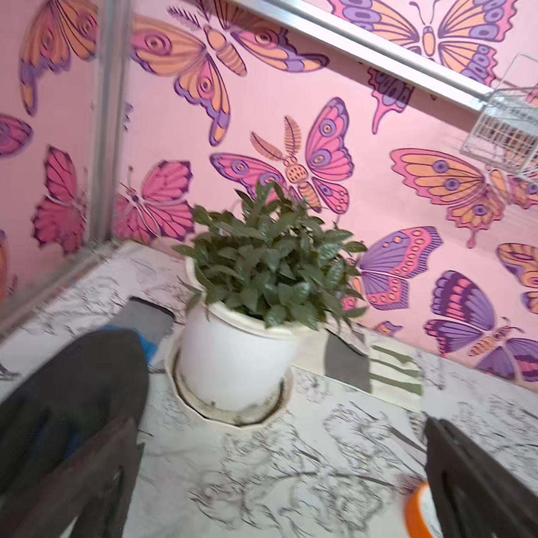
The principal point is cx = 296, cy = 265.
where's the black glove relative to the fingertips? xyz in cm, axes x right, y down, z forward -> (-19.8, 6.5, 17.6)
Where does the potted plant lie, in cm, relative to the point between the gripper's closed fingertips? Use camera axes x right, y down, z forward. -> (-4.3, 3.6, 20.1)
